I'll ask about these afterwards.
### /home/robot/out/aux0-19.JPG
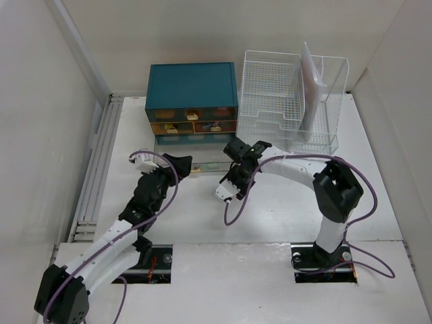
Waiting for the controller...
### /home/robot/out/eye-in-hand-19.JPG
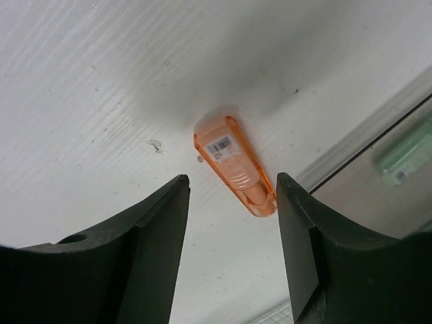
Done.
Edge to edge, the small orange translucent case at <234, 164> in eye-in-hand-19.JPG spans 2.5 centimeters.
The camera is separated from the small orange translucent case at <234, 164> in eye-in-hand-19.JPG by 17.9 centimeters.
